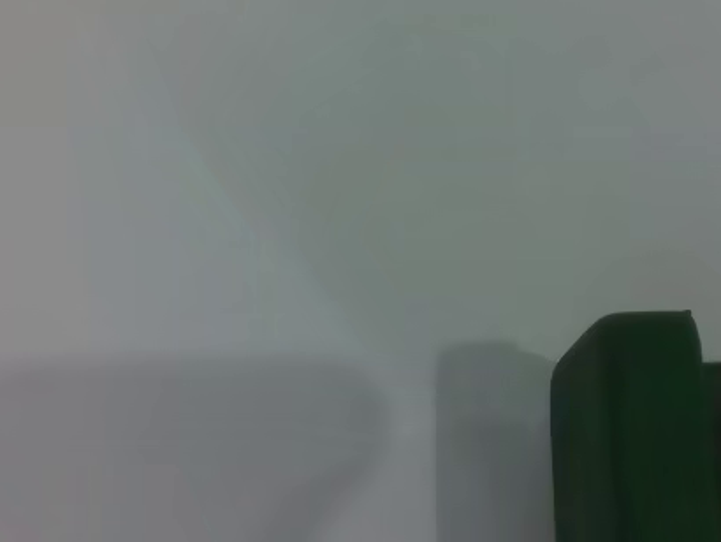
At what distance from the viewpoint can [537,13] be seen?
0.286 m

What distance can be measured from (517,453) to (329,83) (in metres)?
0.109

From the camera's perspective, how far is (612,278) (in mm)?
266

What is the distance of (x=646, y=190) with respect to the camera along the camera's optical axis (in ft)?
0.888

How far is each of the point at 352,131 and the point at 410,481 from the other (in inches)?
3.60

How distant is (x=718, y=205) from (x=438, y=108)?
76 mm

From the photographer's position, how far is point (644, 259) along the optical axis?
266 mm

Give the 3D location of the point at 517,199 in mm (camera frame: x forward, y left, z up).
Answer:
(273, -40, 18)

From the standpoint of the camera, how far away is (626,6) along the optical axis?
0.932 feet

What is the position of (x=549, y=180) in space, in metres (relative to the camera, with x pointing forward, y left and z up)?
(0.274, -0.049, 0.023)

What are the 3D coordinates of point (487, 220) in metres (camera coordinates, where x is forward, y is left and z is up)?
(0.272, -0.033, 0.013)

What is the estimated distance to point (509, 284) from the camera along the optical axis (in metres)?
0.268

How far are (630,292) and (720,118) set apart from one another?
0.053m

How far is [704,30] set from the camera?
28.0 cm

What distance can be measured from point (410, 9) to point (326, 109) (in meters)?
0.037

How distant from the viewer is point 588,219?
0.270 metres

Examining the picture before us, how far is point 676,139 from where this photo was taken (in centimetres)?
27.3
